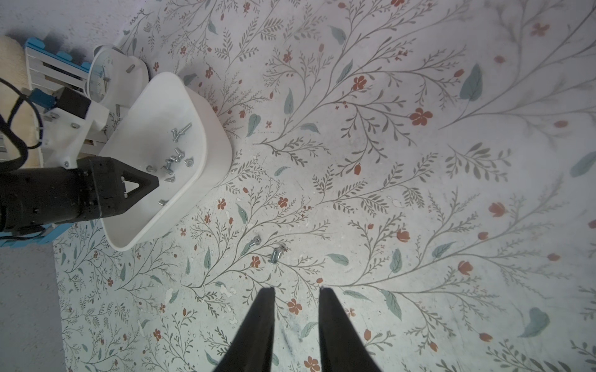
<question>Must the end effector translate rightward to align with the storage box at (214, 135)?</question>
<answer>No</answer>
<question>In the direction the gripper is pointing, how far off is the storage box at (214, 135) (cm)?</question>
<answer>Approximately 20.3 centimetres.</answer>
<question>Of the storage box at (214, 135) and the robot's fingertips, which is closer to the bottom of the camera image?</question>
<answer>The robot's fingertips.</answer>
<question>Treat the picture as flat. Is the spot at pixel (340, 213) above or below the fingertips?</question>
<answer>Above.</answer>
